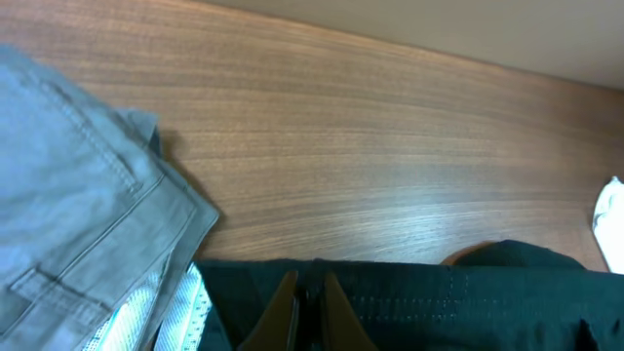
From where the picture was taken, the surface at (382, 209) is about 0.358 m away.
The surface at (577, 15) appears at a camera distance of 0.418 m.
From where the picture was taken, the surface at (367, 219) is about 0.346 m away.
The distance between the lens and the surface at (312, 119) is 0.350 m.
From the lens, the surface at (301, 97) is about 0.352 m away.
